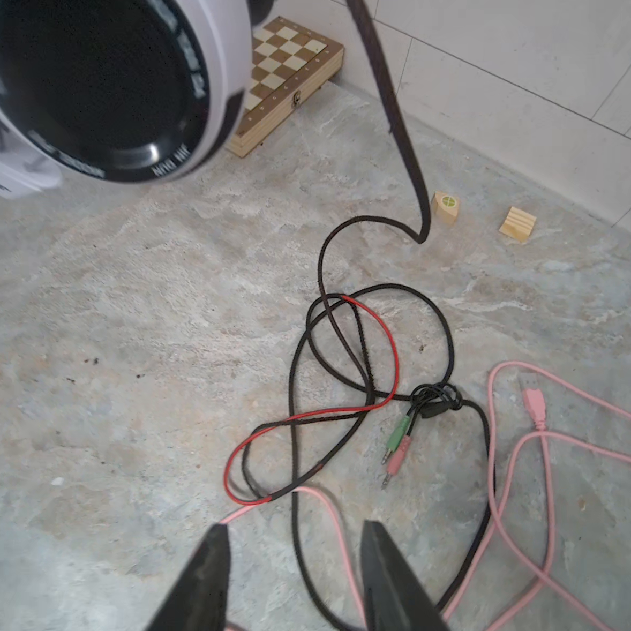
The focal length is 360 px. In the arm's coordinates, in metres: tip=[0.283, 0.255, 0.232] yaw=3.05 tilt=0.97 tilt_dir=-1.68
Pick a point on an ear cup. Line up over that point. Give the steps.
Ear cup: at (88, 75)
Going straight down, the gripper lands at: (283, 548)
Offset right in the picture ≈ -0.064 m
Offset up in the picture ≈ 0.123 m
Picture right, in the arm's axes = (cos(yaw), sin(yaw)) = (cos(3.05), sin(3.05)) = (-0.996, 0.091)
Picture up, in the arm's axes = (-sin(yaw), cos(yaw)) = (-0.091, -0.996)
Move = offset right * picture right + offset up * picture up = -0.064 * (-0.996, 0.091) + 0.123 * (-0.091, -0.996) = (0.053, -0.128) m
Goal = tip + move = (0.283, 0.255) + (0.053, -0.128) = (0.336, 0.127) m
Distance to move = sqrt(0.053^2 + (-0.128)^2) = 0.139 m
Lined up before the move (within 0.02 m)? 0.139 >= 0.02, so no
